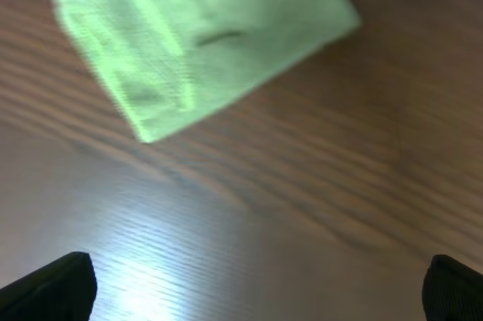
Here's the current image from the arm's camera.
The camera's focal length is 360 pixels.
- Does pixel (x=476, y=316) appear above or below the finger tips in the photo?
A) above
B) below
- B) below
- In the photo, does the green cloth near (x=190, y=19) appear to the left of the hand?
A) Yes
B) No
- A) Yes
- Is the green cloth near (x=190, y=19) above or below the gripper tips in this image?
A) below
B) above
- B) above
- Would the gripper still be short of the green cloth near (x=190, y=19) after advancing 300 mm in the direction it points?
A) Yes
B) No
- B) No
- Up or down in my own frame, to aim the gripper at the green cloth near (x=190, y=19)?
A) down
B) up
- B) up
